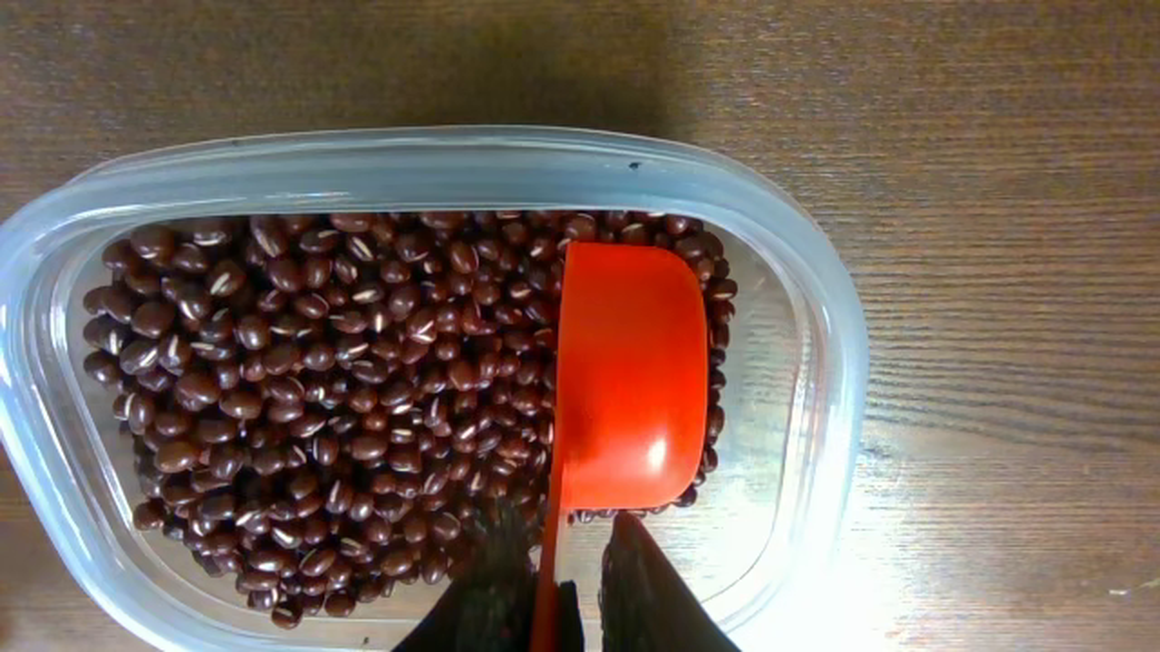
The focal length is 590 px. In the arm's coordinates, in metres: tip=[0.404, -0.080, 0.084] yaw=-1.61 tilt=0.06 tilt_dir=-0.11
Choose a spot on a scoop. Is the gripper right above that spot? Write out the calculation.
Scoop: pixel (635, 352)
Spot straight below the gripper: (574, 478)
Gap right in the image: about 0.011 m
Gap up in the image: about 0.022 m
Image right, in the arm's axes = (cos(yaw), sin(yaw)) = (cos(-1.61), sin(-1.61)) = (-0.039, -0.999)
Image up, in the arm's axes = (-sin(yaw), cos(yaw)) = (0.999, -0.039)
Move = gap right * image right + gap up * image up = 0.011 * (-0.039, -0.999) + 0.022 * (0.999, -0.039) = (0.022, -0.012) m
New position = tip + move = (0.404, -0.080) + (0.022, -0.012) = (0.426, -0.092) m
Length of the move = sqrt(0.022^2 + (-0.012)^2) = 0.025 m
Lined up (within 0.02 m)? 0.025 >= 0.02, so no
